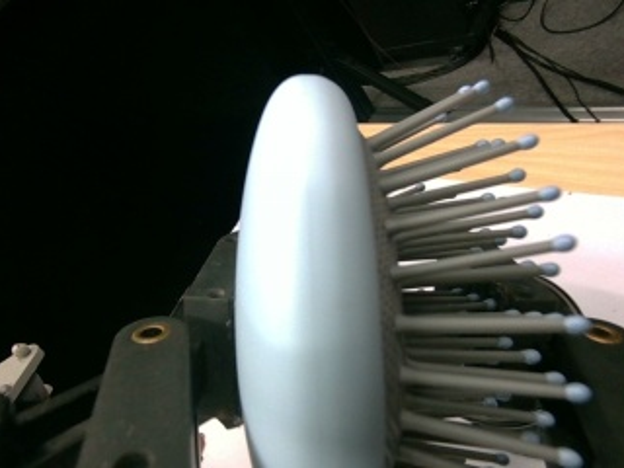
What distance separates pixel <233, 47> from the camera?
The z-distance from the camera to pixel <233, 47> is 1261 millimeters.
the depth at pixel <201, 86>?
Measured from the camera, pixel <201, 86> is 1204 millimeters away.
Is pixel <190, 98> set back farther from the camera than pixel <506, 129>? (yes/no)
yes
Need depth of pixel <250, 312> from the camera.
Looking through the camera, pixel <250, 312> is about 63 millimeters away.
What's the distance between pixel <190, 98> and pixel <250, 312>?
The segment joining pixel <190, 98> and pixel <250, 312> has a length of 1231 millimeters.
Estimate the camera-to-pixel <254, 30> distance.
In this image, the depth of pixel <254, 30> is roughly 1303 millimeters.
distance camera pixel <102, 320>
The z-distance from the camera to pixel <102, 320> is 1100 millimeters.
